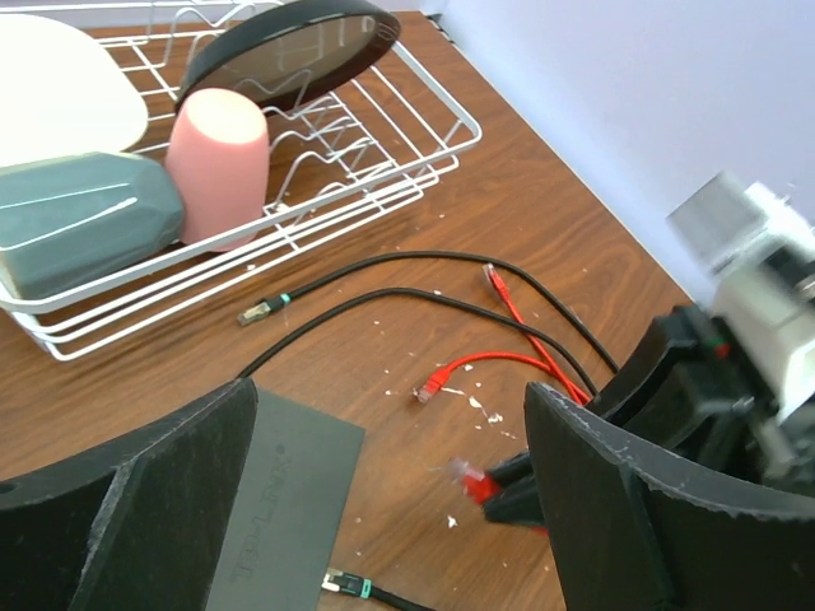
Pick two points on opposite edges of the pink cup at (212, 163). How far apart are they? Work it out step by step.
Actual size ≈ 7.2 cm
Edges: (169, 173), (270, 150)
Apparent size = √((270 - 169)² + (173 - 150)²) = 104 px
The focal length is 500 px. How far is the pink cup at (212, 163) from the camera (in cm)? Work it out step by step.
Depth = focal length × actual size / apparent size = 500 × 7.2 / 104 = 34.6 cm
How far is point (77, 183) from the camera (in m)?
0.295
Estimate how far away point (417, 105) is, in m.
0.655
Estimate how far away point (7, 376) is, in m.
0.312
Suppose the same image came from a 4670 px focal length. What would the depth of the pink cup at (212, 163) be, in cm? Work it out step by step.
Depth = focal length × actual size / apparent size = 4670 × 7.2 / 104 = 323.3 cm
